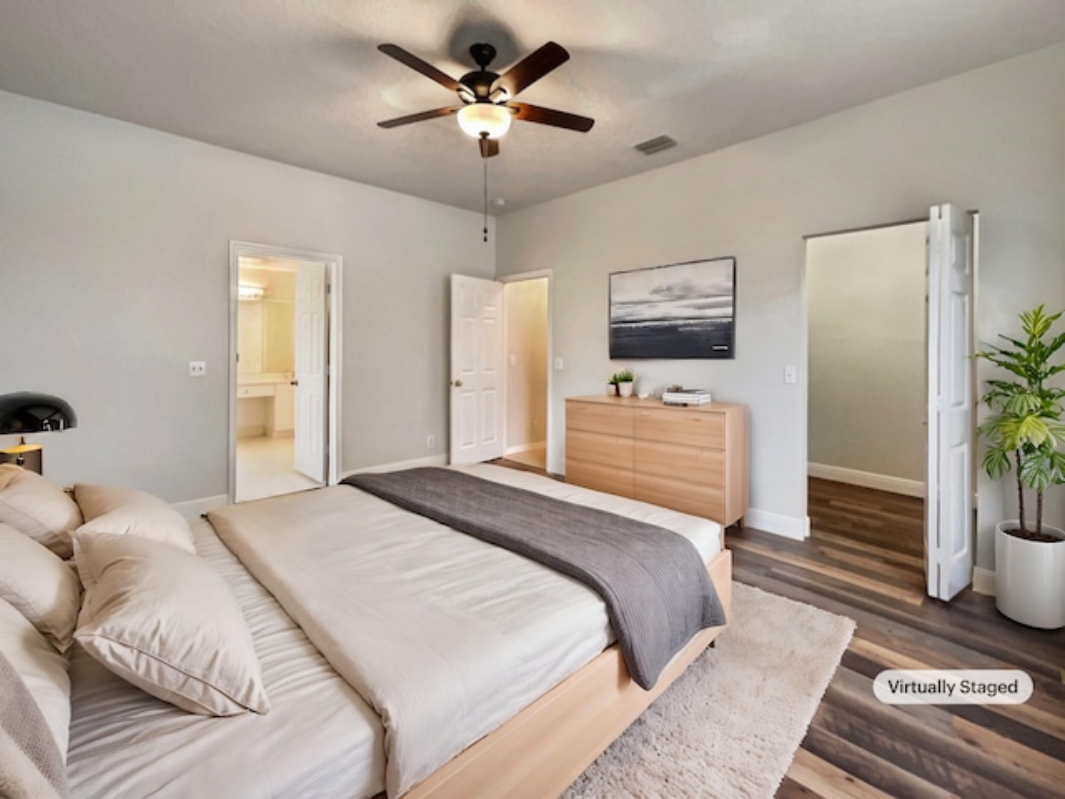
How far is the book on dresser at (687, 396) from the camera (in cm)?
365.8
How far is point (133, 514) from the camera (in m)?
1.563
